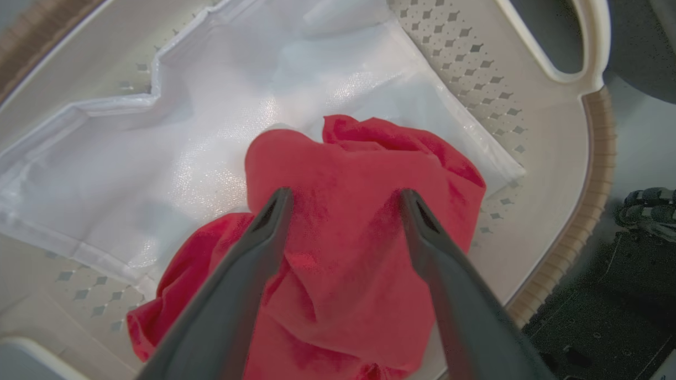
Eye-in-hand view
Out of the plain red garment at <344, 240> and the liner at <206, 119>, which one is the farther away?

The liner is farther.

Out of the point at <150, 12> and the point at <249, 114>, which one is the farther away?

The point at <249, 114> is farther.

Out of the point at <505, 40> and the point at <354, 290>, which one is the farther away?

The point at <505, 40> is farther.

Out of the point at <69, 209> and the point at <507, 122>, which one is the farther away?

The point at <507, 122> is farther.

distance the plain red garment at <344, 240> and the liner at <206, 119>
(Unit: centimetres)

It's about 14.2 centimetres.

What depth does the camera see the point at <496, 247> at? (Unit: centimetres)

About 16.0 centimetres from the camera.

